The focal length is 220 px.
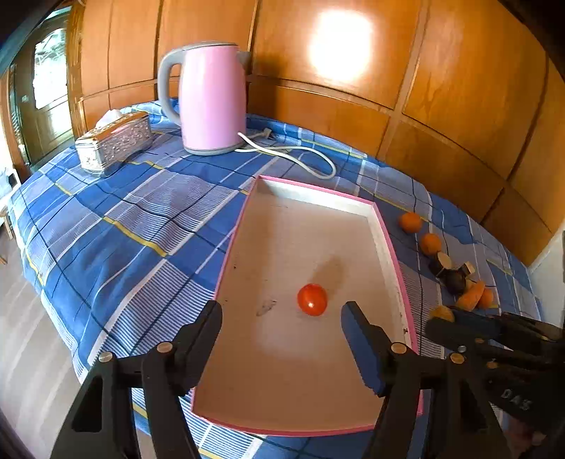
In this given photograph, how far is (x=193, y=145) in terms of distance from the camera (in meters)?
0.392

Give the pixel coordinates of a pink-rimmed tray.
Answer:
(388, 249)

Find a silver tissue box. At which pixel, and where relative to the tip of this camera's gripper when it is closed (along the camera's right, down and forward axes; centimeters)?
(114,141), offset (-34.8, -25.3, 18.6)

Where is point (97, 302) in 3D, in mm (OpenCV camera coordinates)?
(-191, 60, 161)

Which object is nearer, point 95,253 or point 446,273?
point 95,253

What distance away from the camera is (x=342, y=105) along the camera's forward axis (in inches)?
16.89

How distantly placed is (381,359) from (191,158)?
1.489ft

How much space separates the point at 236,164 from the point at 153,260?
250mm

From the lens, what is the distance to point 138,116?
1.159 ft

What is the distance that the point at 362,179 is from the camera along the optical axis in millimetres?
418

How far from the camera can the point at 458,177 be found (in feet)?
1.341

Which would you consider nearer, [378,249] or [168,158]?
[378,249]

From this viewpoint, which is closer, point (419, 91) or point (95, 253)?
point (95, 253)

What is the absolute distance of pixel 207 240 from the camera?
25.2 cm

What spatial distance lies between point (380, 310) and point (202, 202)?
275 millimetres

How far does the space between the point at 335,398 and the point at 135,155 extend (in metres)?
0.576

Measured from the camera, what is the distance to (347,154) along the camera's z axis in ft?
1.620

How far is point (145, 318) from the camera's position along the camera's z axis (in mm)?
171

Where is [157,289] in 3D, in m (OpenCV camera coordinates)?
(-0.127, 0.045, 0.193)

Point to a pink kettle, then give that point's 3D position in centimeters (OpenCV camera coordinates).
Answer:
(212,96), at (-12.8, -28.1, 32.3)
